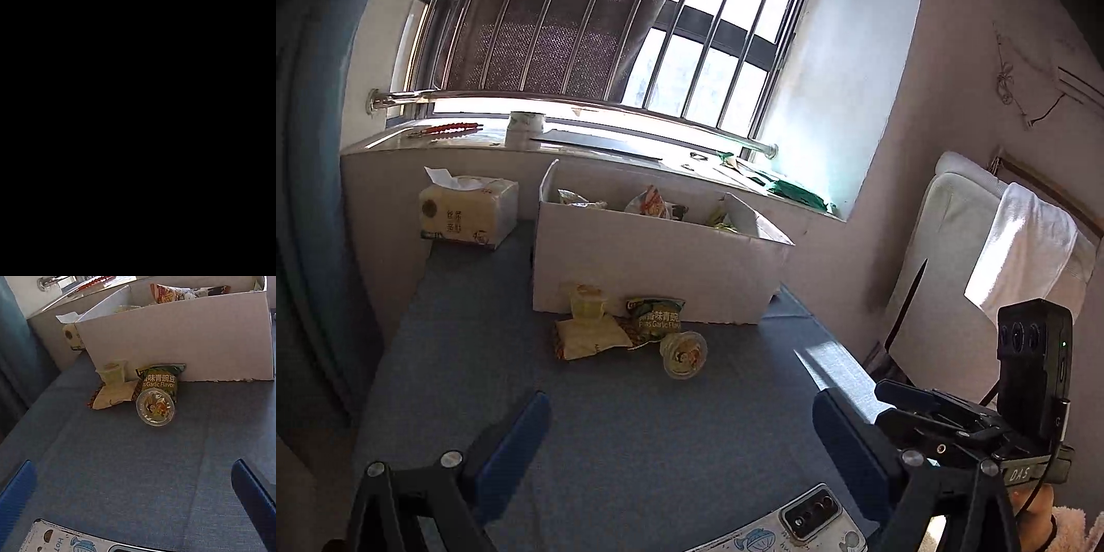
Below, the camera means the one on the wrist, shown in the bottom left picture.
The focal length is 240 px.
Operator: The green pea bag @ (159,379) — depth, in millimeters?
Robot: Roughly 308 mm from the viewpoint.
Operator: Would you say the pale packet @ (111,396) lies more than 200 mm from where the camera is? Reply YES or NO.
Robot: YES
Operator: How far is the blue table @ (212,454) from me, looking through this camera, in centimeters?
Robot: 23.1 cm from the camera.
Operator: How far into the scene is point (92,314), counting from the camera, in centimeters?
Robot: 38.4 cm.
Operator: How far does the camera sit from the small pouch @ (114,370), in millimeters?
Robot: Around 336 mm.
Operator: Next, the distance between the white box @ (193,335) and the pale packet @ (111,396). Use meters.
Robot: Roughly 0.146 m.
